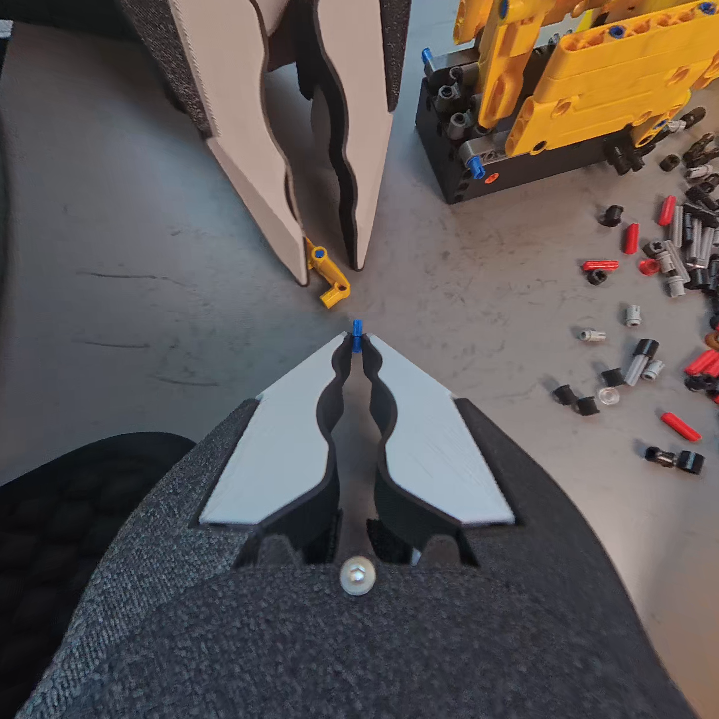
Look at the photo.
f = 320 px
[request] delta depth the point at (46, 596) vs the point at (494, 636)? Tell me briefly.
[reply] by 77 mm
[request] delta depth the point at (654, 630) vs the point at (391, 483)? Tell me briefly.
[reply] by 61 mm
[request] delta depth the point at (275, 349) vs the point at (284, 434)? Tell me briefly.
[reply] by 78 mm
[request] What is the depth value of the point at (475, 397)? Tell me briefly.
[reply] Approximately 154 mm.
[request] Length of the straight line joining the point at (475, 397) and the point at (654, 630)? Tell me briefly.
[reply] Approximately 119 mm.
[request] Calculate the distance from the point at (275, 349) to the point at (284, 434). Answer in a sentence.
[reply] My estimate is 85 mm.
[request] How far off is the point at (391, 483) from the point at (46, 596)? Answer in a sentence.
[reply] The distance is about 151 mm.
